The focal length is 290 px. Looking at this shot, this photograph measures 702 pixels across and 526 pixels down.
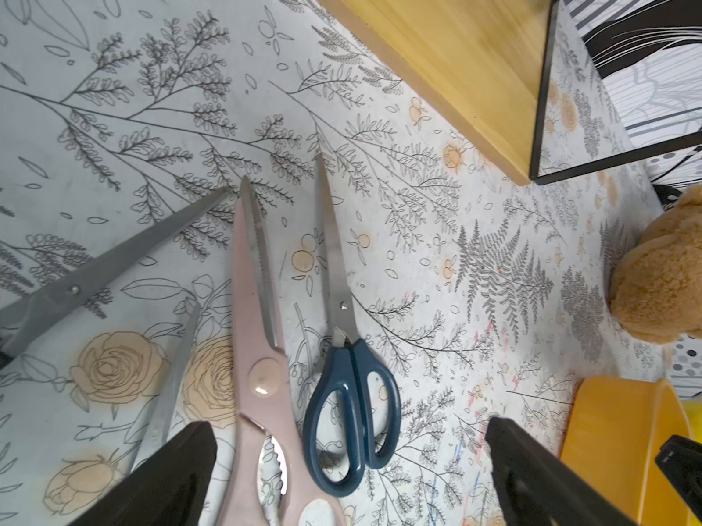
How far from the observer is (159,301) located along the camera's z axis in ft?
0.400

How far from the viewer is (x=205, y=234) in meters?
0.133

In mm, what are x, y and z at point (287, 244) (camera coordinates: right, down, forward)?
(-33, -9, 154)

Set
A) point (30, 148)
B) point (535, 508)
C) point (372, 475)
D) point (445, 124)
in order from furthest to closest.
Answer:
1. point (445, 124)
2. point (372, 475)
3. point (30, 148)
4. point (535, 508)

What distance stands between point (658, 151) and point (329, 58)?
22.3cm

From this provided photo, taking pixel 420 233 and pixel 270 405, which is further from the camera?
pixel 420 233

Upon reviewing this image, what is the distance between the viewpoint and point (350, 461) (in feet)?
0.520

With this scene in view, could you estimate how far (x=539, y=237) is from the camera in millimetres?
300

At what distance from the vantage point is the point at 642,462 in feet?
0.824

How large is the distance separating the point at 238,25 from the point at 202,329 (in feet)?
0.451

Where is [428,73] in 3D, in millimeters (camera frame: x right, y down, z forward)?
(53, -121, 203)

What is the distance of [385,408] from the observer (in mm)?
186

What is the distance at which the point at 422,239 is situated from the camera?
0.209 metres

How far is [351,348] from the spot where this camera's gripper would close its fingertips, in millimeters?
69

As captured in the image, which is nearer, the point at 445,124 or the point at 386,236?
the point at 386,236

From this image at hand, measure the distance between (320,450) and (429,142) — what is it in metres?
0.200

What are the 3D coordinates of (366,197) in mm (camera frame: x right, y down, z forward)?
(9, -38, 183)

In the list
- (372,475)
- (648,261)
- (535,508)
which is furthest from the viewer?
(648,261)

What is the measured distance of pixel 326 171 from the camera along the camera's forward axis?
0.169m

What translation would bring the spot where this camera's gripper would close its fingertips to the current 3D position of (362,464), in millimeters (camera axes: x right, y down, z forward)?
(8, 50, 63)

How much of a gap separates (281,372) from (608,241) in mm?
465

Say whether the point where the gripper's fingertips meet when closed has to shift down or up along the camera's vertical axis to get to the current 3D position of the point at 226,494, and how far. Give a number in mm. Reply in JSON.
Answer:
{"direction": "down", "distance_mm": 46}

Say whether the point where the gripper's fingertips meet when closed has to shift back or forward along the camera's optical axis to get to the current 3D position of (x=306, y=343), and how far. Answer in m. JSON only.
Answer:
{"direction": "forward", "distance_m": 0.064}

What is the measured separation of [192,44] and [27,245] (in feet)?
0.331

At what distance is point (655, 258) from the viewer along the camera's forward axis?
0.347 metres

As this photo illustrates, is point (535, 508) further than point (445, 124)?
No

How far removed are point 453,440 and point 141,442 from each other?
0.648ft
